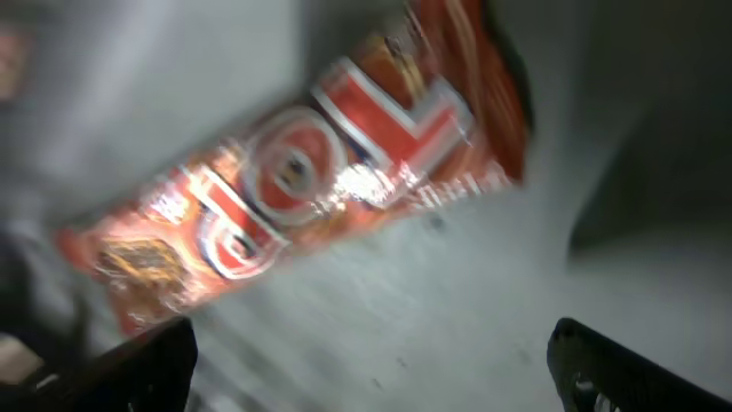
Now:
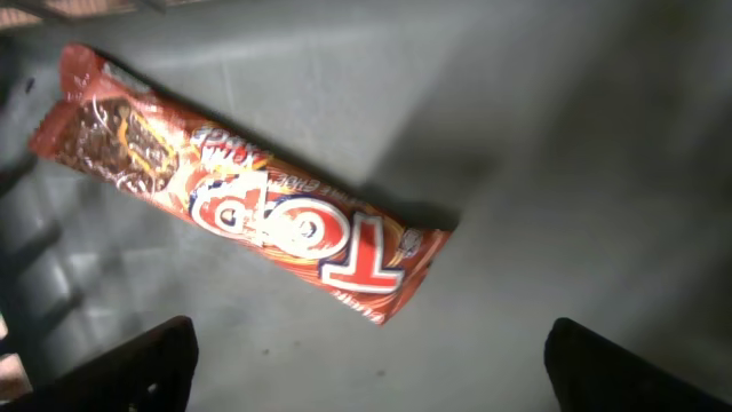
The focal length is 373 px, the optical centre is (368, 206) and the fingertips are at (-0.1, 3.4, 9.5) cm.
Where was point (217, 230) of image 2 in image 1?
[255, 270]
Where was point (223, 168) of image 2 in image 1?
[187, 206]
